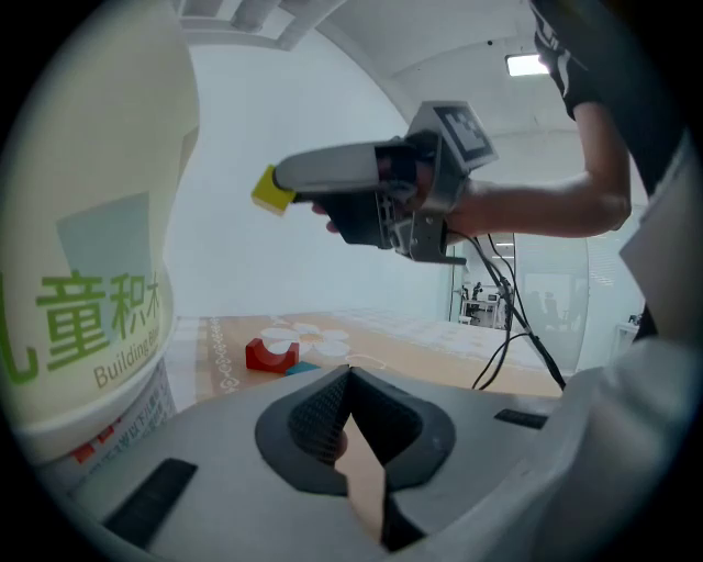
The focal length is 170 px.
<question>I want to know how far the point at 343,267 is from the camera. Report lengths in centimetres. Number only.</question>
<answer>65.7</answer>
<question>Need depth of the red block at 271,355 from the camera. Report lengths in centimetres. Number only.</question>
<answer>19.1</answer>
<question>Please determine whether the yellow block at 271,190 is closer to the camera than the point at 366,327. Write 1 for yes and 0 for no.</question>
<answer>1</answer>
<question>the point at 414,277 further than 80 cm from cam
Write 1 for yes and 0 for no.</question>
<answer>1</answer>
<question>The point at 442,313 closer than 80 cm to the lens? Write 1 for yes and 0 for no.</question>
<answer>0</answer>
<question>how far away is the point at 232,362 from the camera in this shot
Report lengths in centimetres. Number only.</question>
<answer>16.9</answer>
